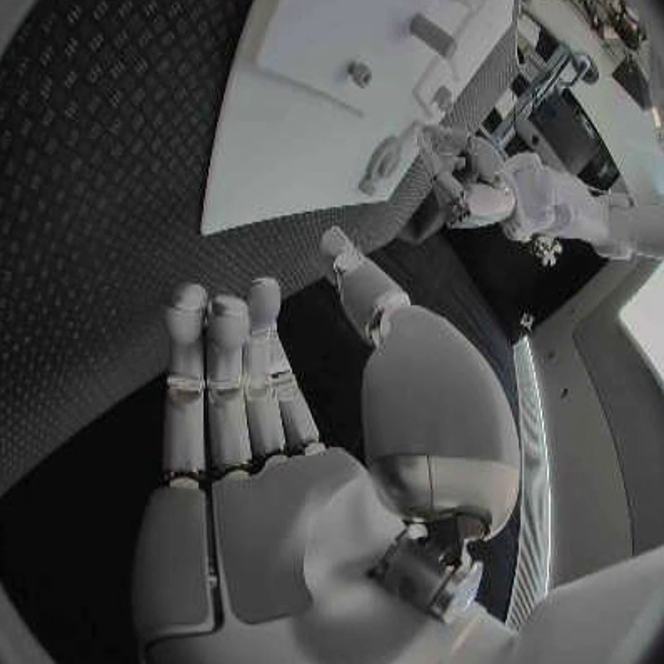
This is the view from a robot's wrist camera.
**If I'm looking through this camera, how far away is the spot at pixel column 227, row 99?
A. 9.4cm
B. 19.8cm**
A

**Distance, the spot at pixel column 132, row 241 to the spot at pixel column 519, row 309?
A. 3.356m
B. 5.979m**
A

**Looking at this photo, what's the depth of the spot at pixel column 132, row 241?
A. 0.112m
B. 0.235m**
A

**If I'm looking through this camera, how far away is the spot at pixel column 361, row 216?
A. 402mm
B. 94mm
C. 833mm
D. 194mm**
A

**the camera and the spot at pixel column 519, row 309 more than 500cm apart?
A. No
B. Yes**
A

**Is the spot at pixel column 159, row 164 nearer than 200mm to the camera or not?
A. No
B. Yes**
B

